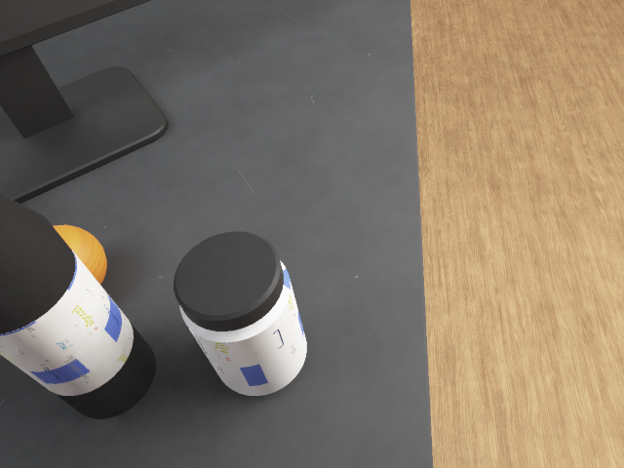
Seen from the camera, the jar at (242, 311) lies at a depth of 0.241 metres.
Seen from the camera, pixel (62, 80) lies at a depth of 0.606 metres.
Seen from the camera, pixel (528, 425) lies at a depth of 1.011 metres.
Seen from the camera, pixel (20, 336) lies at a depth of 0.234 metres.
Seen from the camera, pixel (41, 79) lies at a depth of 0.490 metres.
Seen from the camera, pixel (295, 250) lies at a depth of 0.388 metres.
